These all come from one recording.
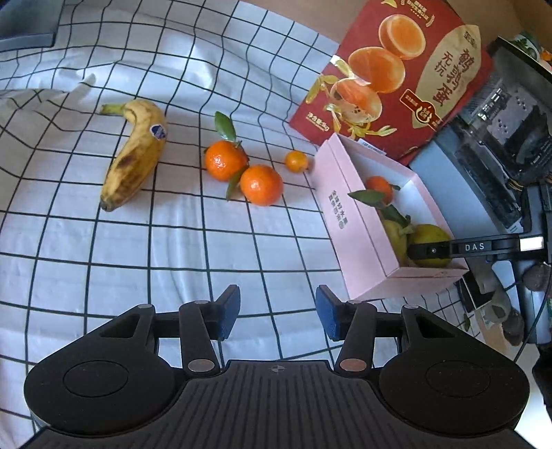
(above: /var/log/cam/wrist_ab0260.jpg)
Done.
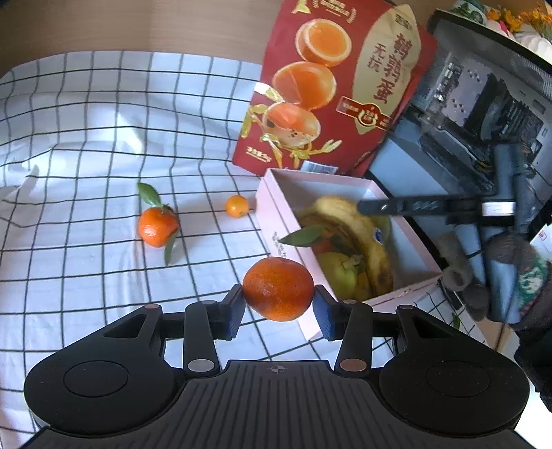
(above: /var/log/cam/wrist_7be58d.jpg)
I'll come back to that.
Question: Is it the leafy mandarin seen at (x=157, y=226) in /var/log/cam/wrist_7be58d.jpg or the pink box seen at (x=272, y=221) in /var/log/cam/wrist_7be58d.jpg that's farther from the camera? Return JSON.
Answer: {"value": "pink box"}

